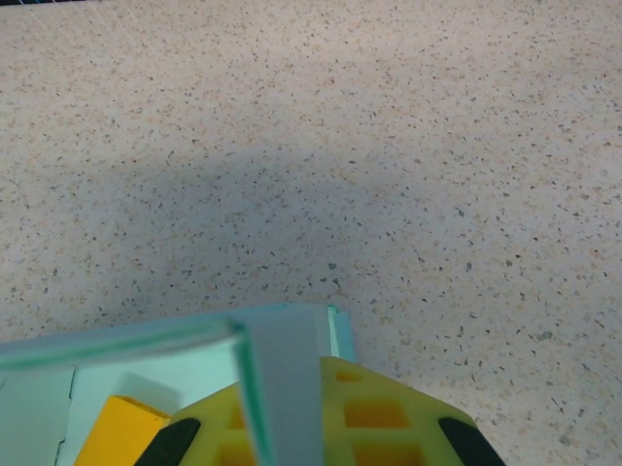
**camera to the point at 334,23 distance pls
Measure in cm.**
Roughly 29.6 cm.

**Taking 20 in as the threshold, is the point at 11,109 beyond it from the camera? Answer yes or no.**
no

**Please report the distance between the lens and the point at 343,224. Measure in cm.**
Maybe 22.0 cm.

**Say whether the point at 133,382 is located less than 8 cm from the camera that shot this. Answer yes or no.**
no

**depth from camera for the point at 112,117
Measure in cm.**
It's roughly 28.3 cm from the lens.

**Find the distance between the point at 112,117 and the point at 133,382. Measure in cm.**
I get 19.8 cm.

